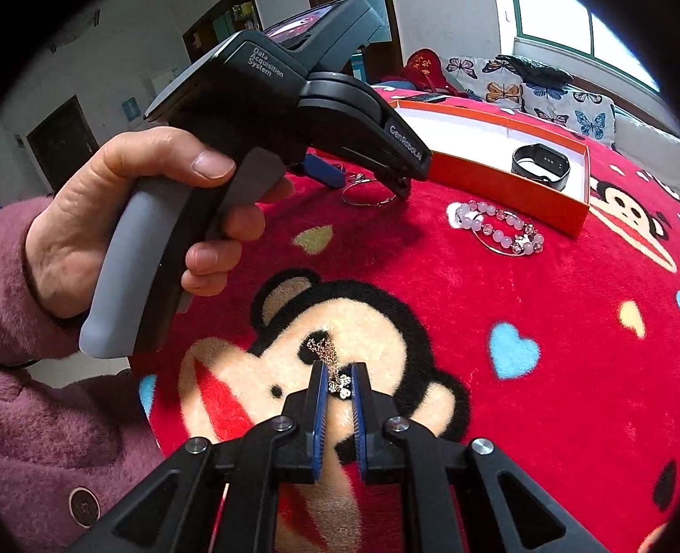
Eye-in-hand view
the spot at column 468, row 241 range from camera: 17.1 centimetres.
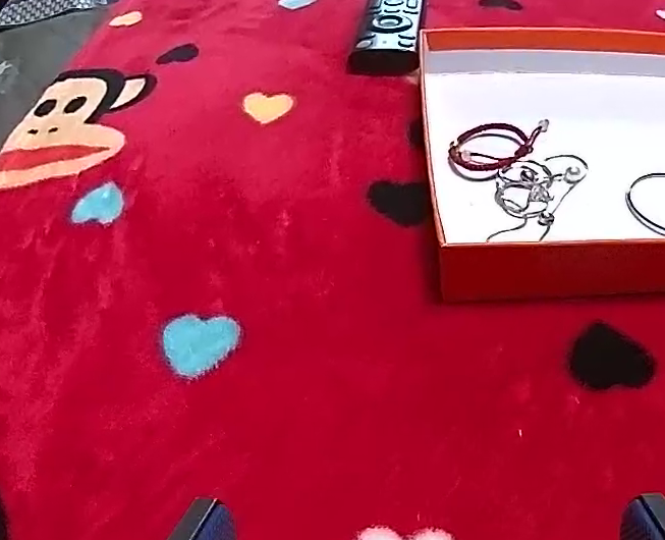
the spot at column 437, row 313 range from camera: 23.3 centimetres.
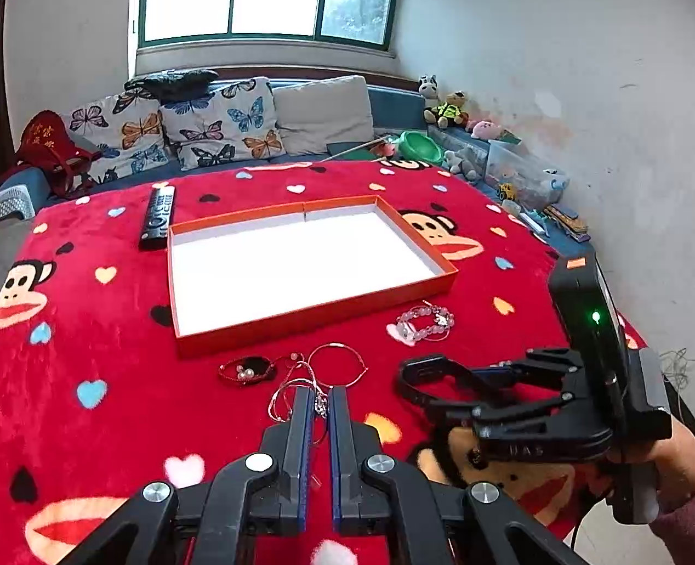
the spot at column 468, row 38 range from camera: 181.4 centimetres.
